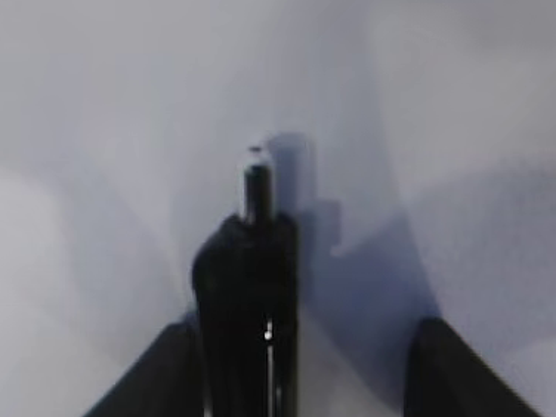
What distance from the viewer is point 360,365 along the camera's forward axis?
0.396 ft

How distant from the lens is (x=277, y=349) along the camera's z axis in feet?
0.366

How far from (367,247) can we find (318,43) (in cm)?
3.2

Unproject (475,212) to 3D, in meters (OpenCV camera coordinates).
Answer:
(0.030, 0.001, 0.107)

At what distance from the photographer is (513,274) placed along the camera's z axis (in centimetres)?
11.1

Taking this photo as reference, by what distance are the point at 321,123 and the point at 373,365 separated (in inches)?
1.69

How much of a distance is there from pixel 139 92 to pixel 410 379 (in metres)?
0.059

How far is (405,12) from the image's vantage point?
9.6 centimetres

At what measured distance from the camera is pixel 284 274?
0.107m

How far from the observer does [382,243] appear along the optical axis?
111mm

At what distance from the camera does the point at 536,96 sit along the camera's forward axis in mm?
99

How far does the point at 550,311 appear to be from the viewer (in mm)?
113

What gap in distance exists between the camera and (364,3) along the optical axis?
0.096 metres

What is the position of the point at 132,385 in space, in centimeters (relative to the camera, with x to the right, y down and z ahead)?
(-1.9, 2.3, 9.6)

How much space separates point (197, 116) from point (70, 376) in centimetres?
5.3

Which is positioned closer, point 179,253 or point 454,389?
point 454,389

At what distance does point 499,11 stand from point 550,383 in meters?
0.062

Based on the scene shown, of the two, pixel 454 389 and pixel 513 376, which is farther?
pixel 513 376

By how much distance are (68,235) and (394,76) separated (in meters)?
0.056

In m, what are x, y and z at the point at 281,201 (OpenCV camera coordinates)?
(0.001, -0.001, 0.110)

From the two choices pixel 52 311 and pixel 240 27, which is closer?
pixel 240 27
